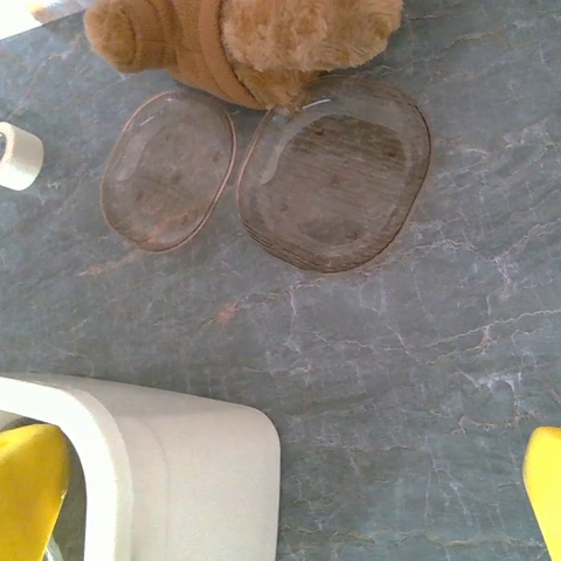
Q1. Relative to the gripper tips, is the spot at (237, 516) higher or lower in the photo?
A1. lower

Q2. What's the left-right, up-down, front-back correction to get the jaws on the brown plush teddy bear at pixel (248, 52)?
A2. 0.031 m left, 0.075 m up, 0.262 m forward

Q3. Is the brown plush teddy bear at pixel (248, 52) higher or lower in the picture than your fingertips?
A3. higher

